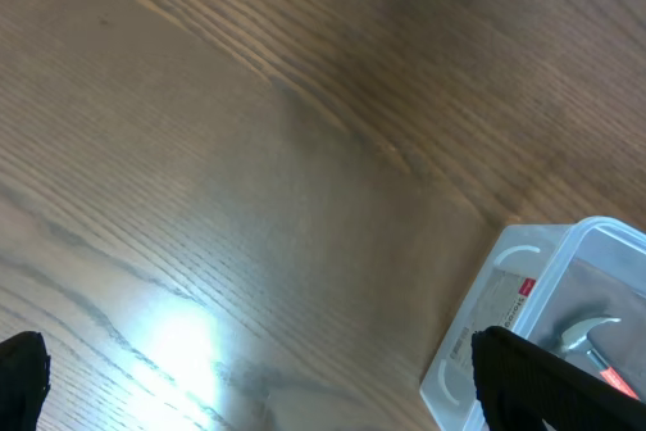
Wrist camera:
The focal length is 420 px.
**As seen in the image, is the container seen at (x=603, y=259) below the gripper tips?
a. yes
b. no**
b

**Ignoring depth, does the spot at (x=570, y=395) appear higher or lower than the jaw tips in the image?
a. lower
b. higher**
a

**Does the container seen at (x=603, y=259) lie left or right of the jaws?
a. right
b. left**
a

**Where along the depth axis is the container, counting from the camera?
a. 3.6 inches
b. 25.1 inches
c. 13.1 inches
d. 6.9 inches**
c

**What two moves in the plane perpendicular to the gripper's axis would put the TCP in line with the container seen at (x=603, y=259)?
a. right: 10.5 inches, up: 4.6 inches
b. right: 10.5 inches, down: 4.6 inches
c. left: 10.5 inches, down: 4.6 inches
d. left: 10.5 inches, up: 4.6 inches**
b

